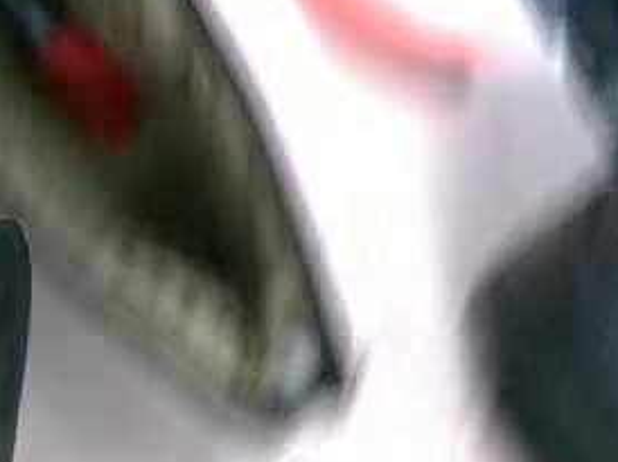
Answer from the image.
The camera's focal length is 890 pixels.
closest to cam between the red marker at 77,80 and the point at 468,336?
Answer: the red marker at 77,80
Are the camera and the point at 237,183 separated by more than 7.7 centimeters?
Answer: yes
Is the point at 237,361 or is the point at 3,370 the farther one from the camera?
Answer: the point at 237,361
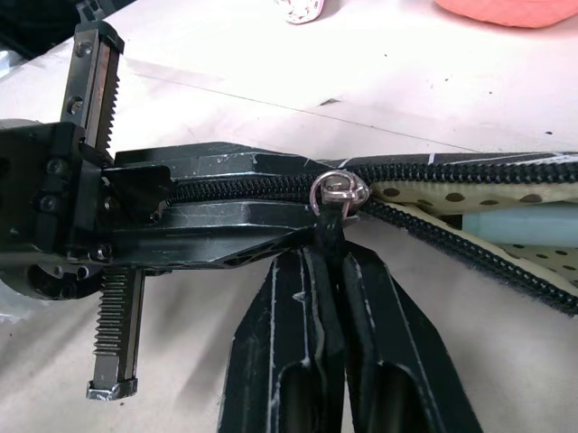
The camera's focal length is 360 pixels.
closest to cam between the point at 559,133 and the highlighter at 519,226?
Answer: the highlighter at 519,226
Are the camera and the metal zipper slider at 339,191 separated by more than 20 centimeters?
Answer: no
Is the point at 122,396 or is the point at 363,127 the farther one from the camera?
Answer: the point at 363,127
